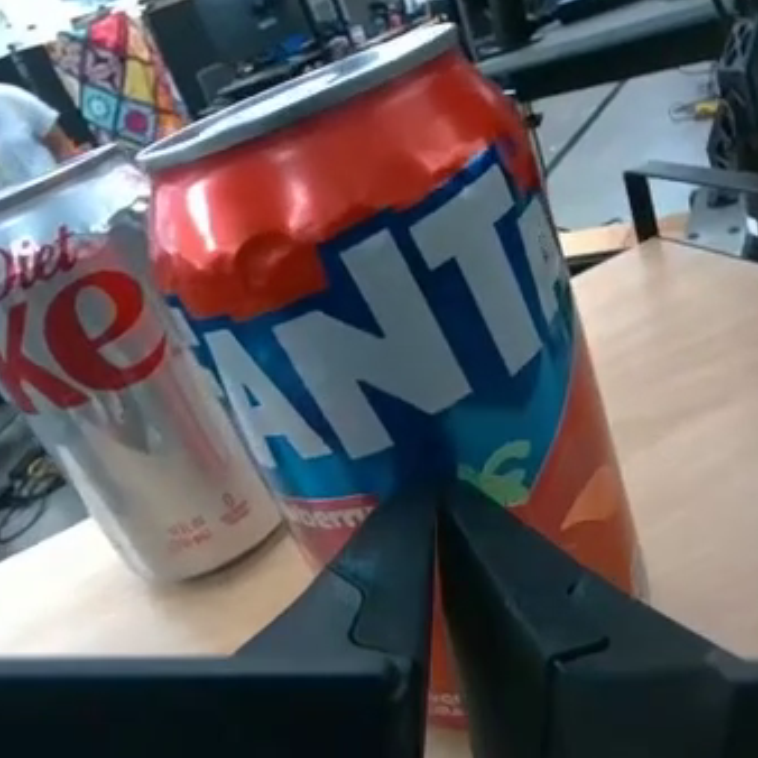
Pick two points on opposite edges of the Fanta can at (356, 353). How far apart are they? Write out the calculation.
Real size ≈ 5.6 cm
Endpoints: (222, 388), (574, 299)
Size in pixels = sqrt((574 - 222)^2 + (388 - 299)^2) = 363 px
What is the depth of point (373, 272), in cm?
9.5
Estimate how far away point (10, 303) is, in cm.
17.6
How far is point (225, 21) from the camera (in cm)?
370.8
